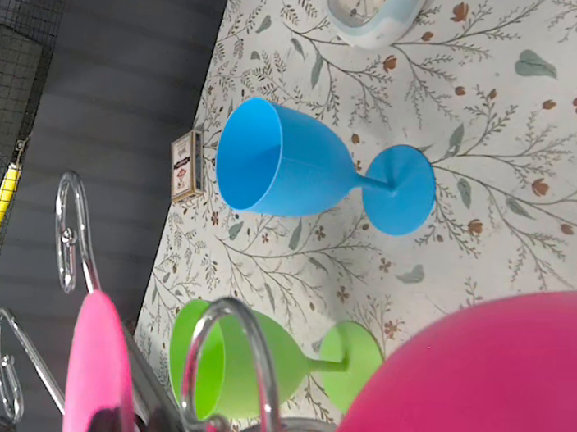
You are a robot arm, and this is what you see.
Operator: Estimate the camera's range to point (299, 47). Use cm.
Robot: Maybe 65.8cm.
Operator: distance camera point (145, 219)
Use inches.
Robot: About 35.1in.
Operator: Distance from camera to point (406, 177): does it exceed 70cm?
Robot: Nope
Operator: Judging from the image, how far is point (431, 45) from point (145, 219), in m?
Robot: They're about 0.532m apart.
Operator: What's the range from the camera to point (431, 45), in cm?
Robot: I'd say 52.5cm.
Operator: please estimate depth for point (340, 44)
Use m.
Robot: About 0.609m.
